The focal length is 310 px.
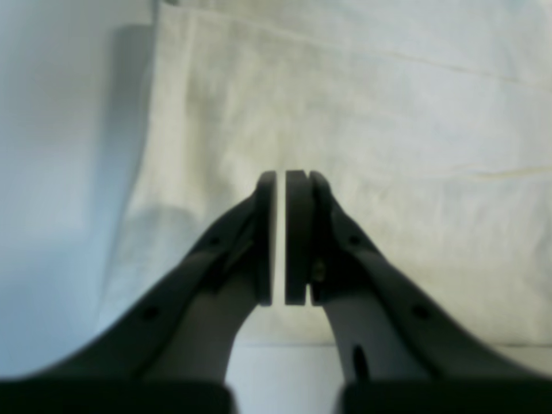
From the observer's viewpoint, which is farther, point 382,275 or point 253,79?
point 253,79

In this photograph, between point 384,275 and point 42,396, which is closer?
point 42,396

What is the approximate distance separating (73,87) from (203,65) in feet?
0.21

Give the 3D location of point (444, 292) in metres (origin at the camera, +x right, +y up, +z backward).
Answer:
(0.094, -0.048, -0.170)

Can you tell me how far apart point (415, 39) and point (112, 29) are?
179 millimetres

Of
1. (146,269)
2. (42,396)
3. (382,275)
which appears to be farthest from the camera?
(146,269)

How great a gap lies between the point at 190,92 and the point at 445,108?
154 millimetres

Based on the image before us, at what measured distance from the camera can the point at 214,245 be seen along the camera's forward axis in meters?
0.09

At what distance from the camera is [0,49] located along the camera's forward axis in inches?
6.21

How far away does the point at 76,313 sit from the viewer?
14.1 cm

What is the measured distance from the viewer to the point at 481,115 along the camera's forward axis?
19.6 centimetres

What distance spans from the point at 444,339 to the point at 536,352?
0.589 ft

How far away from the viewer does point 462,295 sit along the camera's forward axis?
0.562 ft

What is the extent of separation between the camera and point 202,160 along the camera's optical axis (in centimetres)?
16.2

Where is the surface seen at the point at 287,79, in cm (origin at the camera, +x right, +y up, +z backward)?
(0.7, 7.3, -17.9)

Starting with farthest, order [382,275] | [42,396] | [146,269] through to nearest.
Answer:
[146,269]
[382,275]
[42,396]

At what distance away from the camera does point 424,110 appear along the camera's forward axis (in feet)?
0.62

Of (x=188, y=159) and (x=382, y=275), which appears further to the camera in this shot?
(x=188, y=159)

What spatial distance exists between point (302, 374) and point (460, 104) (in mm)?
187

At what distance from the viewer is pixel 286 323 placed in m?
0.15

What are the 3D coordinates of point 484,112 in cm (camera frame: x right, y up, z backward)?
(13.6, 6.2, -19.7)

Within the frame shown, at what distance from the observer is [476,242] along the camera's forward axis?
179mm

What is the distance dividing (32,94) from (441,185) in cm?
22.2
